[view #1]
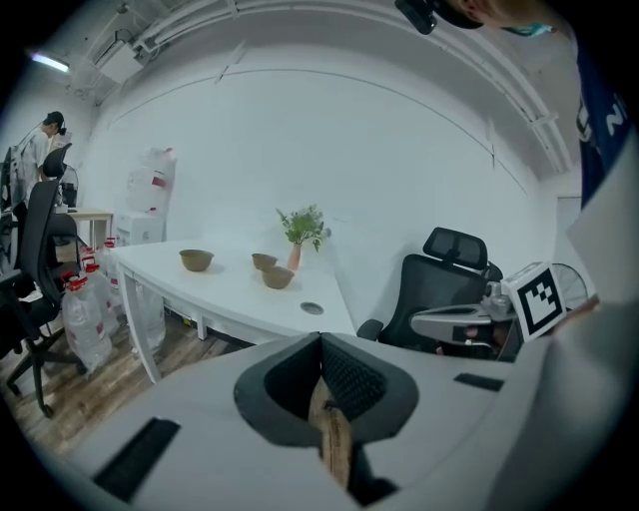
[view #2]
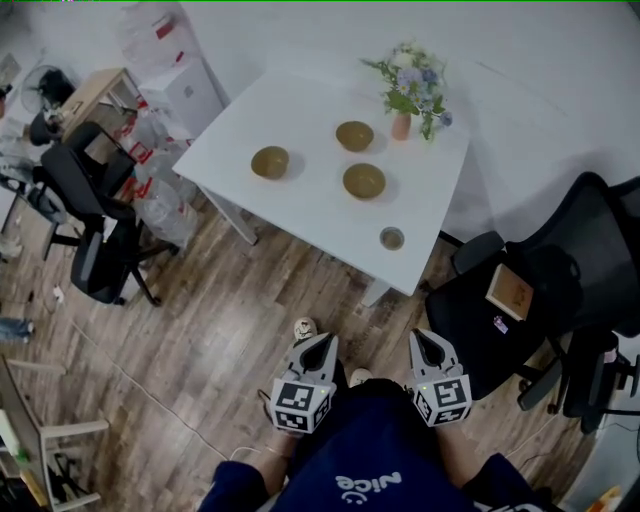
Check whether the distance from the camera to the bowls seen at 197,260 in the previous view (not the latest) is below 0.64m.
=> yes
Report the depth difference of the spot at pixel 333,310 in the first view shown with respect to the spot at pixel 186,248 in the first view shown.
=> around -0.178m
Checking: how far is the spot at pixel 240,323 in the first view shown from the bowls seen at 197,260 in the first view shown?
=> around 0.262m
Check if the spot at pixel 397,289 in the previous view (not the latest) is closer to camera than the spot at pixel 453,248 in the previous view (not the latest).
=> no
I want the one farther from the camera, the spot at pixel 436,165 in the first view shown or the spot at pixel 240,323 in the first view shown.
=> the spot at pixel 436,165 in the first view shown
